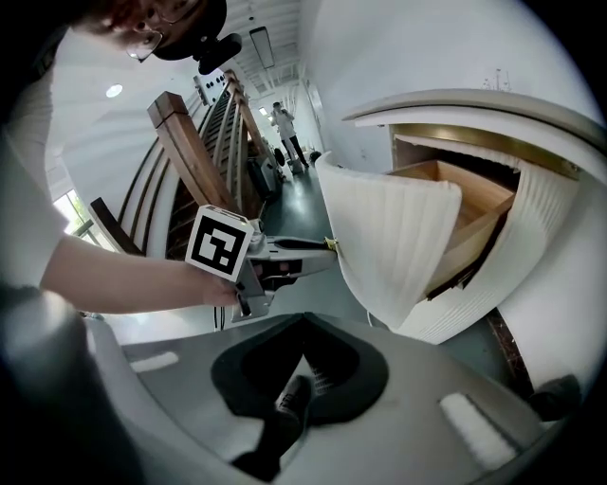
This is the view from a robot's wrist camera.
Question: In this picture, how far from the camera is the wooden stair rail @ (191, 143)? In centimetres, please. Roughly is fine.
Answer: 54 cm

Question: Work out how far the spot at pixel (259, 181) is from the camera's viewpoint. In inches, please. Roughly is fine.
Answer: 75 in

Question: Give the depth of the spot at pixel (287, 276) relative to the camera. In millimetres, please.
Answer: 196 mm

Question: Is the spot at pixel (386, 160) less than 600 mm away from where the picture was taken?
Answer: no

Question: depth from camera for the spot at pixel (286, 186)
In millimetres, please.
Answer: 2732 mm

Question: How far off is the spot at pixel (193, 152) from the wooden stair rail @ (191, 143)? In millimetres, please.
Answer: 48 mm

